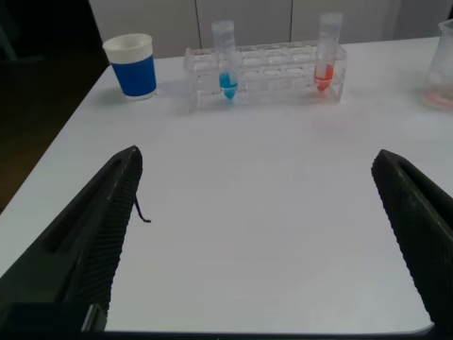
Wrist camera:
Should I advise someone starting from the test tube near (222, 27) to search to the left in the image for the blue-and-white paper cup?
yes
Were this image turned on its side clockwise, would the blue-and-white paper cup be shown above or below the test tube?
above
